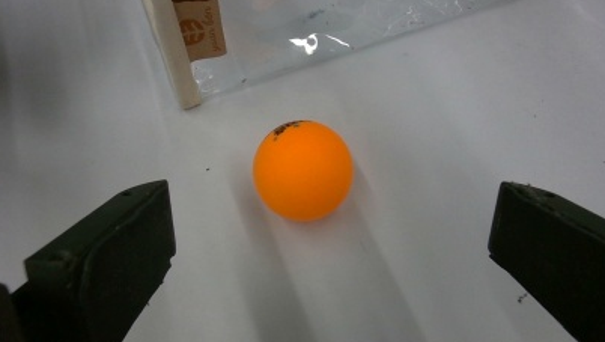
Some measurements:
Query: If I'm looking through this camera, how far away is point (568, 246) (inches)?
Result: 2.7 inches
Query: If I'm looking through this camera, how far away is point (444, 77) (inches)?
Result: 6.9 inches
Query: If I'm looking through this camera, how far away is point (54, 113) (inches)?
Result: 6.6 inches
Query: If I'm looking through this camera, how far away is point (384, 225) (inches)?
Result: 5.6 inches
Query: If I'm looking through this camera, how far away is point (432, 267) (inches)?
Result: 5.3 inches
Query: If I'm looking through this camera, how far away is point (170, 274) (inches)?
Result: 5.3 inches
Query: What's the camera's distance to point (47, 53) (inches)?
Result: 7.3 inches
